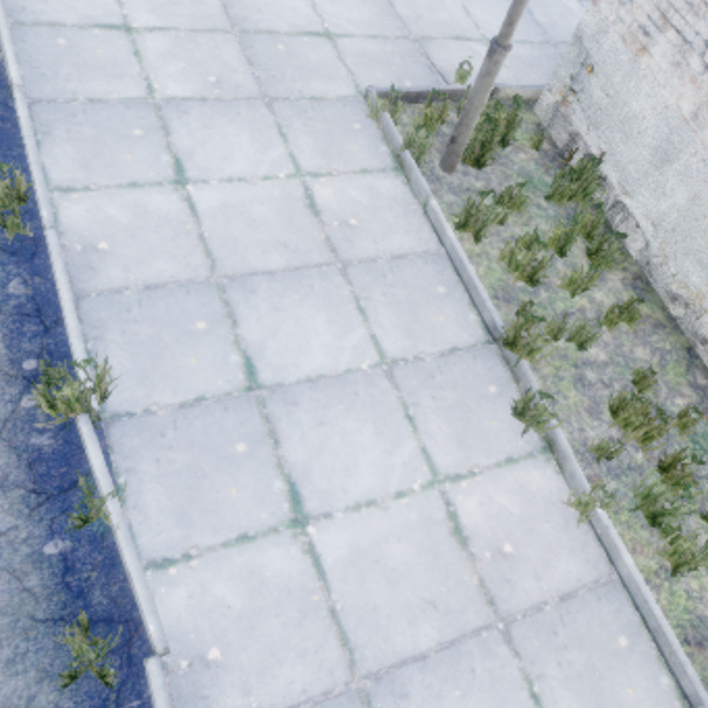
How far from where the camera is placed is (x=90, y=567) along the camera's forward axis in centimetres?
374

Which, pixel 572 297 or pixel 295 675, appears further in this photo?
pixel 572 297

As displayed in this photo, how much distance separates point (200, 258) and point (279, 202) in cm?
93

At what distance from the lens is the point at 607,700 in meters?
3.94

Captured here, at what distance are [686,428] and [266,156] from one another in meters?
4.23

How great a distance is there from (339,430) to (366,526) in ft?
2.31

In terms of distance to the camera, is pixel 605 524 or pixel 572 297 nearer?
pixel 605 524

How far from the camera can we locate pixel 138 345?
182 inches

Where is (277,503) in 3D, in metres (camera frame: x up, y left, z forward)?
(-0.96, 0.48, 4.20)

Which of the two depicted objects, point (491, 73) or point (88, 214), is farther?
point (491, 73)

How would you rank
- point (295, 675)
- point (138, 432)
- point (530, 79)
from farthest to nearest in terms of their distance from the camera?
point (530, 79), point (138, 432), point (295, 675)

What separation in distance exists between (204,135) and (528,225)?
3031 mm

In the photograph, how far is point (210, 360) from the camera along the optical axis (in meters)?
4.69

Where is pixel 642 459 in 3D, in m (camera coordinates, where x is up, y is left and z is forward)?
(-0.85, -2.29, 5.07)

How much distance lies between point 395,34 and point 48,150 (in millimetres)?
4067

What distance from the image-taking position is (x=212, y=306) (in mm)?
4948

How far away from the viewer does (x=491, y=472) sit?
4.69 metres

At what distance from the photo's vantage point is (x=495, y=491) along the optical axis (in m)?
4.61

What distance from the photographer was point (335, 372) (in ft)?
16.0

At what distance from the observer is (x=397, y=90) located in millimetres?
6771

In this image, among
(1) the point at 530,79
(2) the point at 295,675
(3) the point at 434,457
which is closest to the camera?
(2) the point at 295,675

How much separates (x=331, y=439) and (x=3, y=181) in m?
2.89

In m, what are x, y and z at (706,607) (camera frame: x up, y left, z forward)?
(-1.81, -2.52, 4.46)
